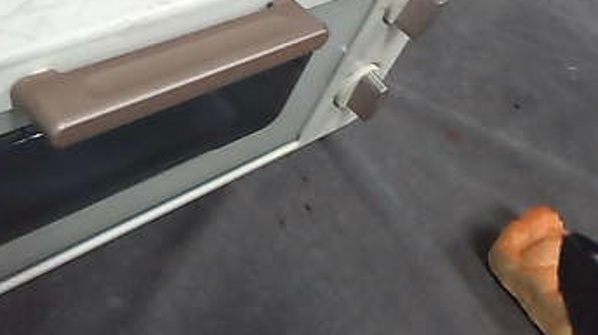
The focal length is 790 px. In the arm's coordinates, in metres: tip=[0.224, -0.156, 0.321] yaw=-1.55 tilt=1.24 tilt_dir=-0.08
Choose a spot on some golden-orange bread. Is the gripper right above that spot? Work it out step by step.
Golden-orange bread: at (532, 269)
Spot straight below the gripper: below the image
Gap right in the image: about 0.246 m
Gap up in the image: about 0.229 m
Image right, in the arm's axes = (cos(yaw), sin(yaw)) = (cos(-1.55), sin(-1.55)) = (0.021, -1.000)
Image up, in the arm's axes = (-sin(yaw), cos(yaw)) = (1.000, 0.021)
Move = gap right * image right + gap up * image up = 0.246 * (0.021, -1.000) + 0.229 * (1.000, 0.021) = (0.234, -0.241) m
Target = tip + move = (0.224, -0.156) + (0.234, -0.241) = (0.458, -0.397) m
Distance to move = sqrt(0.234^2 + (-0.241)^2) = 0.336 m
Lined up (within 0.02 m)? 0.336 >= 0.02, so no
